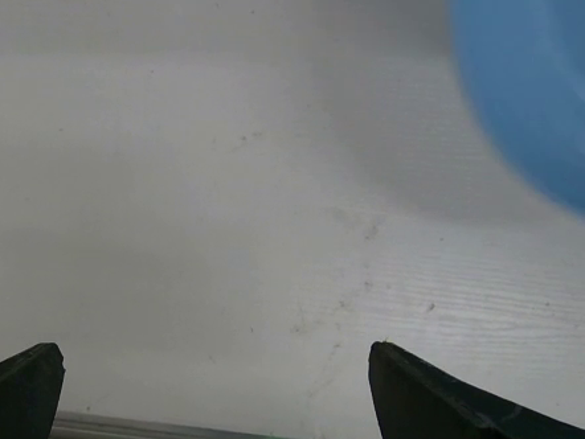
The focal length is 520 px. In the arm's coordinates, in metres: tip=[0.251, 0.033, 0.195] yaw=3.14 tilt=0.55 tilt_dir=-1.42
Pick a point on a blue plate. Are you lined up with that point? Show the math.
Blue plate: at (552, 45)
Spot straight below the gripper: (251, 222)
Error right in the image ≈ 0.158 m
Error up in the image ≈ 0.097 m
Image right, in the arm's axes = (cos(yaw), sin(yaw)) = (cos(3.14), sin(3.14)) = (-1.000, 0.002)
Image up, in the arm's axes = (-sin(yaw), cos(yaw)) = (-0.002, -1.000)
Move = error right · image right + error up · image up = 0.158 · (-1.000, 0.002) + 0.097 · (-0.002, -1.000) = (-0.158, -0.097) m
Goal = tip + move = (0.251, 0.033) + (-0.158, -0.097) = (0.093, -0.064) m
Distance to move = √((-0.158)² + (-0.097)²) = 0.185 m
Lined up (within 0.02 m)? 0.185 ≥ 0.02, so no
